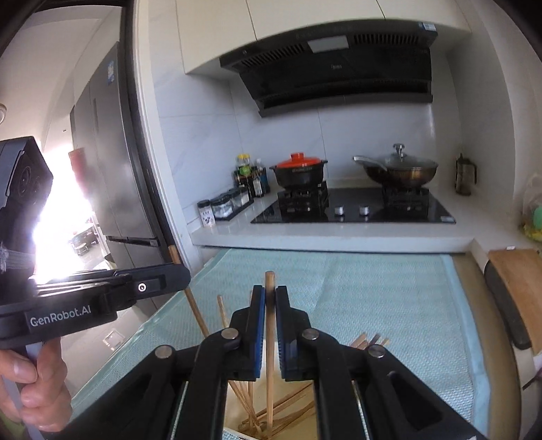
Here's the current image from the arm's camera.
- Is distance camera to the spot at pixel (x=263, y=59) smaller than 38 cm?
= No.
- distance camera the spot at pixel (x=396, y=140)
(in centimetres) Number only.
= 89.5
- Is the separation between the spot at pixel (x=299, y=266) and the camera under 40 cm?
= No.
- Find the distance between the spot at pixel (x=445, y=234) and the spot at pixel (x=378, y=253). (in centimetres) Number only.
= 22.3
